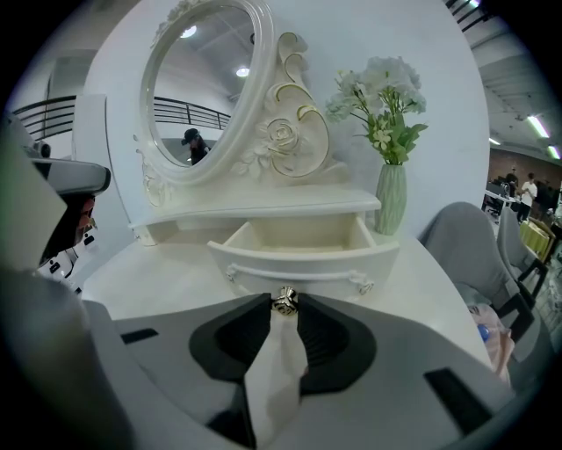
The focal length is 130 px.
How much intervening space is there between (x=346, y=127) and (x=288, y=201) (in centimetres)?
18.9

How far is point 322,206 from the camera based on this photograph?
0.137m

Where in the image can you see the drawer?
[302, 253]

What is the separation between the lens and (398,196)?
0.172 m

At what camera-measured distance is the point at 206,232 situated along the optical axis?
0.344 m

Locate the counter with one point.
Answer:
(157,273)

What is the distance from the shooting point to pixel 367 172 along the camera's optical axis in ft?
0.722

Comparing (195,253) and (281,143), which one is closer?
(281,143)

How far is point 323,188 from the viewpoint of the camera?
0.212 meters

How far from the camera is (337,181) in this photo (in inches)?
9.30

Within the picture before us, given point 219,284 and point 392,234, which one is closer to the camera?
point 219,284

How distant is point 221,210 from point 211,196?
0.186 meters

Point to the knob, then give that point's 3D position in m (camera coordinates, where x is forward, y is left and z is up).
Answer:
[284, 301], at (0.099, -0.001, -0.060)

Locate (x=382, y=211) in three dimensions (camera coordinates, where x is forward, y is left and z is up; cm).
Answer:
(19.6, -17.0, 2.7)

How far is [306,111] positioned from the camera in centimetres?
18.7

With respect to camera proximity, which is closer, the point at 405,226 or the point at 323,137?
the point at 323,137

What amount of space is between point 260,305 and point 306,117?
0.279 meters

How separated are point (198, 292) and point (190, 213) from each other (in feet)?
0.453

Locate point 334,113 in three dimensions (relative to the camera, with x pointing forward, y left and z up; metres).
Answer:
(0.135, -0.066, 0.147)

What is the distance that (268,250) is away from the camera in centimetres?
20.9
